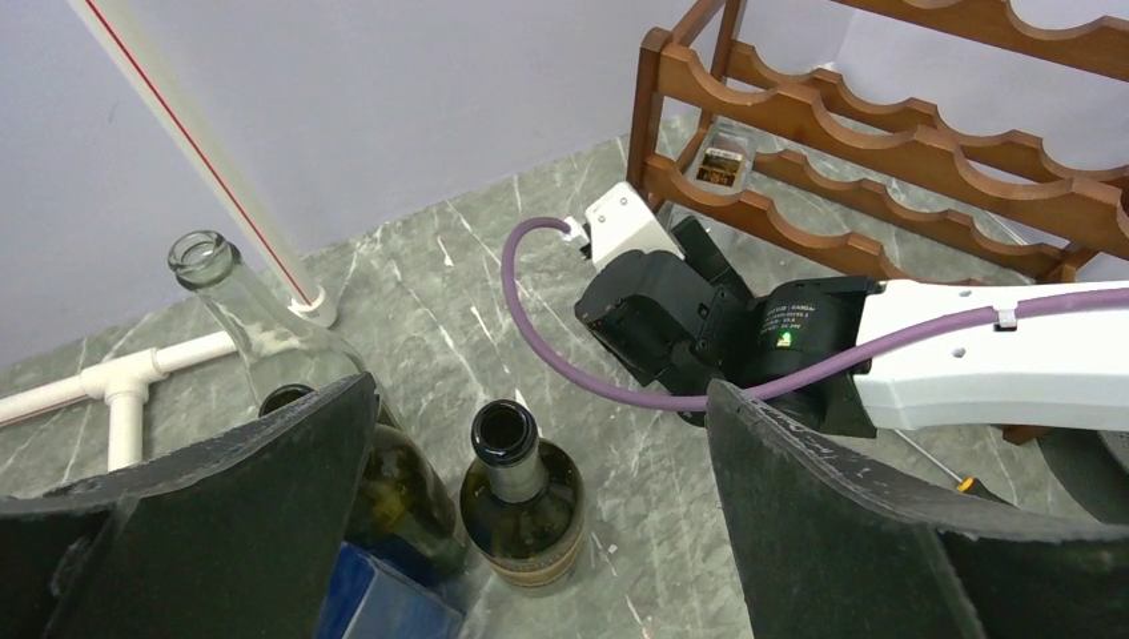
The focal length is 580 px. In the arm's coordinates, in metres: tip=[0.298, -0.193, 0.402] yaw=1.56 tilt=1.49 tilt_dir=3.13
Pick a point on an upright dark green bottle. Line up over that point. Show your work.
Upright dark green bottle: pixel (523, 494)
Where the gripper would land: (553, 613)
Error right in the image ~ -0.012 m
Error up in the image ~ 0.022 m
Image right, in the arm's axes = (cos(yaw), sin(yaw)) = (cos(1.56), sin(1.56)) = (0.011, 1.000)
Image up, in the arm's axes = (-sin(yaw), cos(yaw)) = (-1.000, 0.011)
Move = error right * image right + error up * image up = -0.012 * (0.011, 1.000) + 0.022 * (-1.000, 0.011) = (-0.022, -0.012) m
New position = tip + move = (0.298, -0.193) + (-0.022, -0.012) = (0.276, -0.205) m
Length of the move = sqrt((-0.022)**2 + (-0.012)**2) = 0.025 m
Lined up before the move (within 0.02 m)? 0.025 >= 0.02, so no
